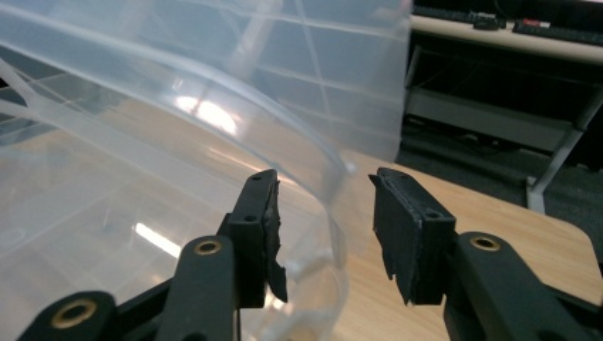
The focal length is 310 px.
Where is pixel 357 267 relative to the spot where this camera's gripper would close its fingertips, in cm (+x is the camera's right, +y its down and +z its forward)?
(5.4, 10.2, 23.0)

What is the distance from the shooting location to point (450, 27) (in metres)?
1.111

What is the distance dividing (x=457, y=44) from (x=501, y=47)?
0.409ft

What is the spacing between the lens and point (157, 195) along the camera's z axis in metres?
0.400

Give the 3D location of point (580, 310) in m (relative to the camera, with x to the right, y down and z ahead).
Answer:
(0.052, 0.026, 0.058)

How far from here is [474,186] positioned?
62.84 inches

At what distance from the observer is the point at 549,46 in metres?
0.984

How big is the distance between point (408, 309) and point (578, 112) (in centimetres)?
190.3

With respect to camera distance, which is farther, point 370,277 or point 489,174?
point 489,174

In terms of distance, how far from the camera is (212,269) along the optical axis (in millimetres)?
61

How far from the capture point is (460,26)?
3.770 feet

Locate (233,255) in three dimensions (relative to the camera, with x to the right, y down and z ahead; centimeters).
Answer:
(-1.5, 1.8, 6.7)

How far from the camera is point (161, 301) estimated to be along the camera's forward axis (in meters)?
0.063

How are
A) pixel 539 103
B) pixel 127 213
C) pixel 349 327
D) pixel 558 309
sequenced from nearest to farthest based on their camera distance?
1. pixel 558 309
2. pixel 349 327
3. pixel 127 213
4. pixel 539 103

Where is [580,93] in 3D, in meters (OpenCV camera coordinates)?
(1.409, -0.390, 1.546)

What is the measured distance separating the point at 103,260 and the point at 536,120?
5.701 ft

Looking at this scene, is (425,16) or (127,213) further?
(425,16)

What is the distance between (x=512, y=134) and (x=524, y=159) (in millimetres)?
472

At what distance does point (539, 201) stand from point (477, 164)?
365 millimetres

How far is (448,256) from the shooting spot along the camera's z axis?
0.071m

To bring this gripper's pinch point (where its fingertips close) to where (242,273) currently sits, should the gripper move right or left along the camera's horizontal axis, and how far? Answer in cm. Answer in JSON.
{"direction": "left", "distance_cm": 2.3}

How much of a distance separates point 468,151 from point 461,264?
6.800 feet

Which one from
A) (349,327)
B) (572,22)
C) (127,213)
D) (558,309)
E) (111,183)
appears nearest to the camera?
(558,309)

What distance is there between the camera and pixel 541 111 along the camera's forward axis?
5.491 ft

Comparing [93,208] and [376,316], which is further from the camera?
[93,208]

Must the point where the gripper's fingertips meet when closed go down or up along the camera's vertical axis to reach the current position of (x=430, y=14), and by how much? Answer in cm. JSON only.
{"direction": "up", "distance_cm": 65.9}

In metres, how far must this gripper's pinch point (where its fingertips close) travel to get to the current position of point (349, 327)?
0.227
